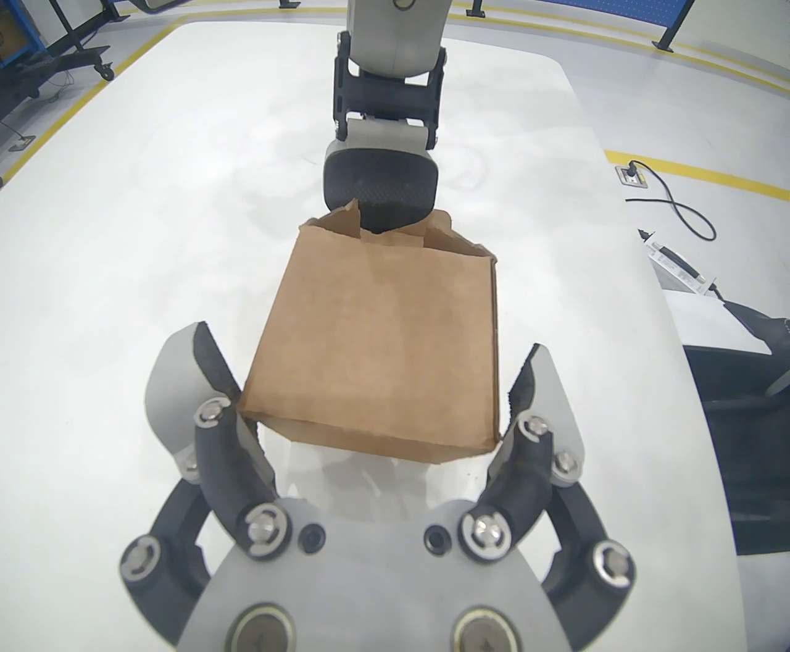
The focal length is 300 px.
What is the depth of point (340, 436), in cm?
10.2
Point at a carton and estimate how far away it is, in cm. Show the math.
Location: (384, 347)
Endpoints: (271, 308), (497, 345)
Apparent size = √((497 − 271)² + (345 − 308)²) = 229 px
Actual size ≈ 8.4 cm
Depth = focal length × actual size / apparent size = 300 × 8.4 / 229 = 11.0 cm
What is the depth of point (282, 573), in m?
0.05
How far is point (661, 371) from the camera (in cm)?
19.3
